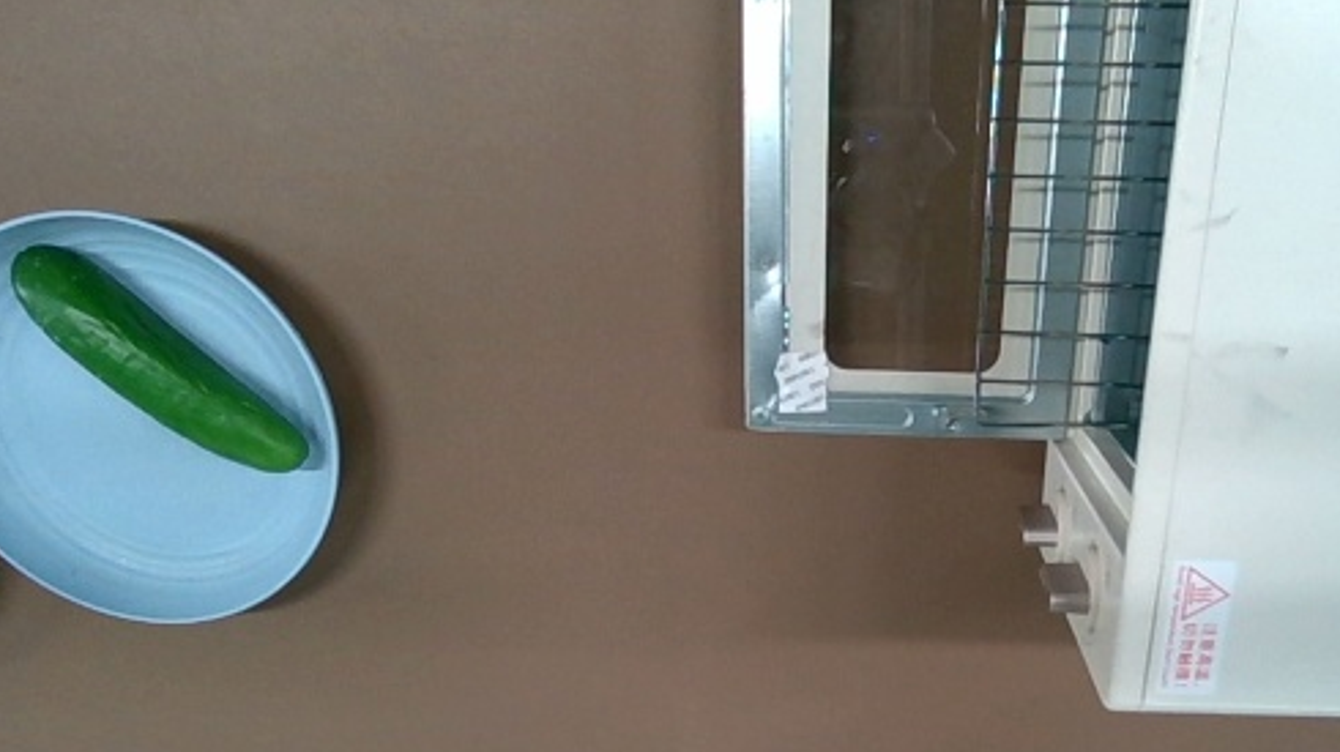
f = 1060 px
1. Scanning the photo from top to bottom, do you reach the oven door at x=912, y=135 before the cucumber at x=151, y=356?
yes
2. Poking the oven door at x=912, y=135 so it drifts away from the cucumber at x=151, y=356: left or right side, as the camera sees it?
left
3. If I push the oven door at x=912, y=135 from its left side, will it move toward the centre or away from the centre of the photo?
away from the centre
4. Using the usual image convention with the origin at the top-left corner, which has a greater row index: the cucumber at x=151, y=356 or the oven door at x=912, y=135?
the cucumber
